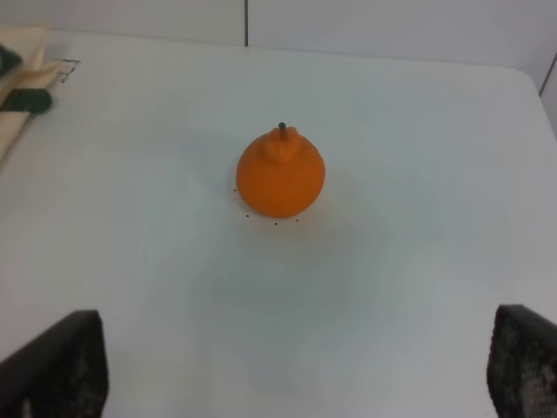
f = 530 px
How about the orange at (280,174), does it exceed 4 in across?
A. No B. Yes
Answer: A
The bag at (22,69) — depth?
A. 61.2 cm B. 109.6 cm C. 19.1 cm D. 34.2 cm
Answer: A
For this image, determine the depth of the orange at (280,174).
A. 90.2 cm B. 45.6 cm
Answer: B
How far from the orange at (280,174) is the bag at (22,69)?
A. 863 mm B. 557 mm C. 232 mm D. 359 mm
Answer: D
